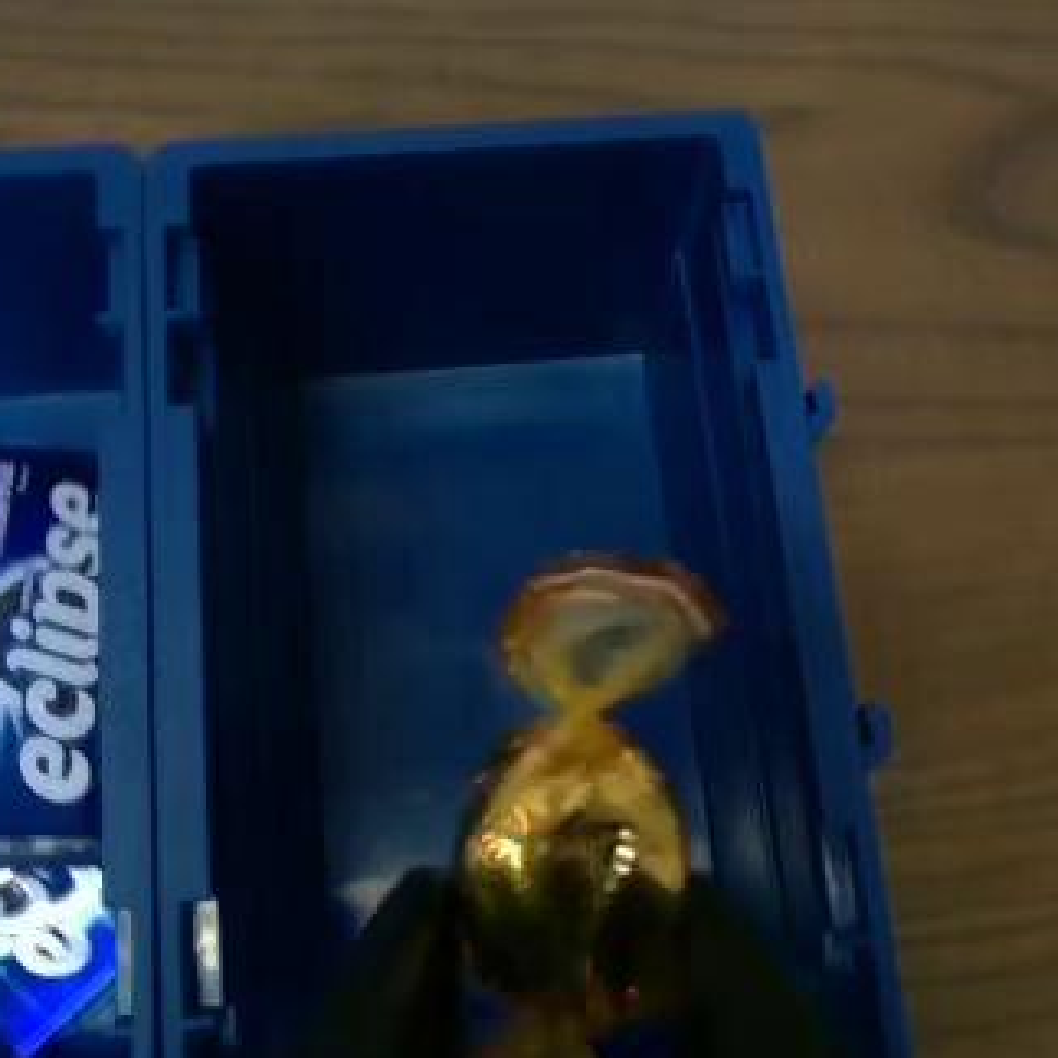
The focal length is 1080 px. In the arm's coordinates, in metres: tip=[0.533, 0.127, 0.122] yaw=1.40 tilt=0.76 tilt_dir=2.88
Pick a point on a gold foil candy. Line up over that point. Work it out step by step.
Gold foil candy: at (584, 830)
Going straight down, the gripper lands at: (583, 873)
Error right in the picture ~ 0.000 m
Error up in the picture ~ 0.004 m
Picture right, in the arm's axes = (cos(yaw), sin(yaw)) = (cos(1.40), sin(1.40)) = (0.170, 0.985)
Picture up, in the arm's axes = (-sin(yaw), cos(yaw)) = (-0.985, 0.170)
Move = error right * picture right + error up * picture up = 0.000 * (0.170, 0.985) + 0.004 * (-0.985, 0.170) = (-0.004, 0.001) m
New position = tip + move = (0.533, 0.127) + (-0.004, 0.001) = (0.529, 0.128) m
Distance to move = sqrt((-0.004)**2 + 0.001**2) = 0.004 m
Already lined up (within 0.02 m)? 0.004 < 0.02, so yes
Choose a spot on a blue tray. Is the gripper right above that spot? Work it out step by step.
Blue tray: at (768, 437)
Going straight down, the gripper lands at: (583, 873)
Error right in the picture ~ 0.032 m
Error up in the picture ~ 0.064 m
Picture right, in the arm's axes = (cos(yaw), sin(yaw)) = (cos(1.40), sin(1.40)) = (0.170, 0.985)
Picture up, in the arm's axes = (-sin(yaw), cos(yaw)) = (-0.985, 0.170)
Move = error right * picture right + error up * picture up = 0.032 * (0.170, 0.985) + 0.064 * (-0.985, 0.170) = (-0.058, 0.042) m
New position = tip + move = (0.533, 0.127) + (-0.058, 0.042) = (0.475, 0.169) m
Distance to move = sqrt((-0.058)**2 + 0.042**2) = 0.072 m
Lined up (within 0.02 m)? 0.072 >= 0.02, so no
